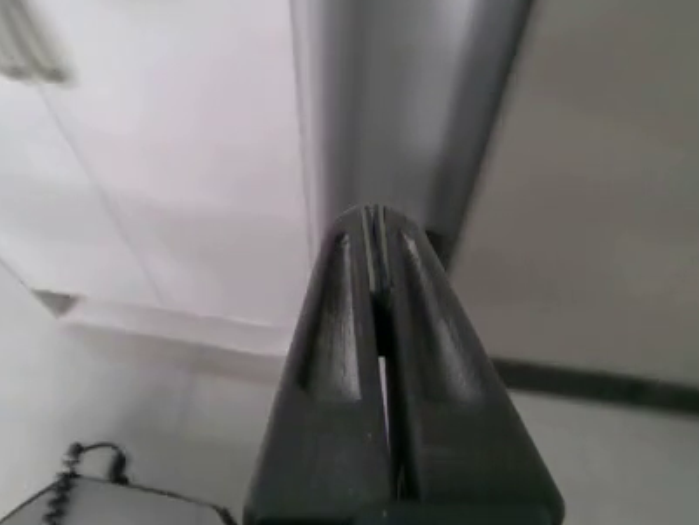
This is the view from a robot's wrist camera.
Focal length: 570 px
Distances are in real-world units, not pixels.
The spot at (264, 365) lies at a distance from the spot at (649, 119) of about 77.7 cm.
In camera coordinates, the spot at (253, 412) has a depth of 105.2 cm.
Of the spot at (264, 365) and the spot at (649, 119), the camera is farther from the spot at (264, 365).
